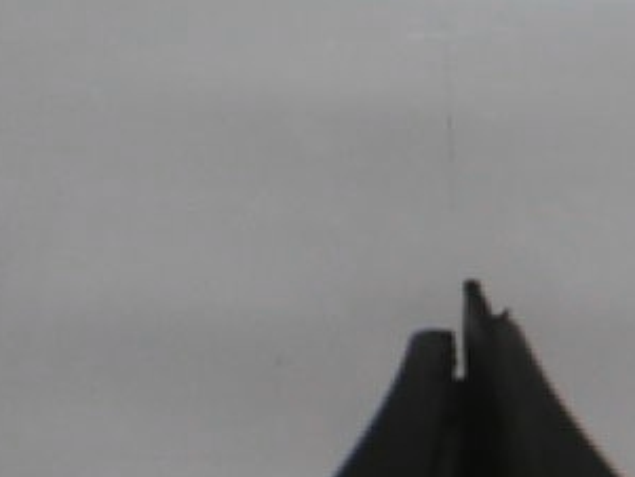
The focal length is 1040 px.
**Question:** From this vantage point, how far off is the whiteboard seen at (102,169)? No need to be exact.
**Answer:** It's 0.33 m away.

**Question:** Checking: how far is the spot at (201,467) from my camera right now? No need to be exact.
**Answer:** 0.35 m from the camera.

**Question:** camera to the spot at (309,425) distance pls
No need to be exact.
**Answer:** It's roughly 0.34 m from the lens.

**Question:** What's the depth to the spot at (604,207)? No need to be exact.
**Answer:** I'd say 0.31 m.

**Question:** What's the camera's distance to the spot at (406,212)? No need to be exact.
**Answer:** 0.32 m, roughly.

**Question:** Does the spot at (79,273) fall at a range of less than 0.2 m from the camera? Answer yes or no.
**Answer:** no

